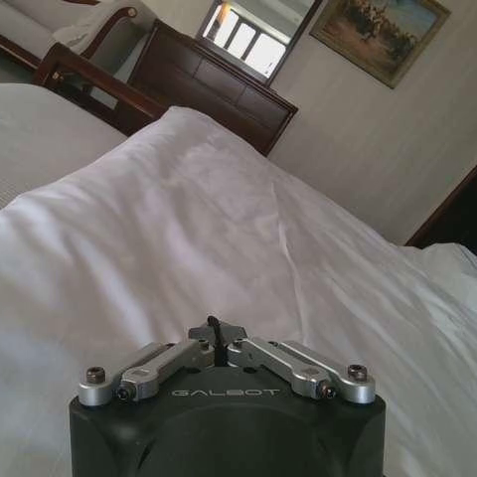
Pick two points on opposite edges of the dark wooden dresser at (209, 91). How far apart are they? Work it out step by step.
Physical size ≈ 113.6 cm
Edges: (143, 50), (279, 135)
Size in pixels = √((279 - 143)² + (135 - 50)²) = 160 px
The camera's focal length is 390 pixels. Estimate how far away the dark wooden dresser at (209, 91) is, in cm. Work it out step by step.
Depth = focal length × physical size / size in pixels = 390 × 113.6 / 160 = 276.9 cm
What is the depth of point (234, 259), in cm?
44.3
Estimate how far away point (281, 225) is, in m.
0.683
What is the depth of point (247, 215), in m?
0.651
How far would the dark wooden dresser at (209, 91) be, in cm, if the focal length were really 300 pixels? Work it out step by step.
Depth = focal length × physical size / size in pixels = 300 × 113.6 / 160 = 213.0 cm
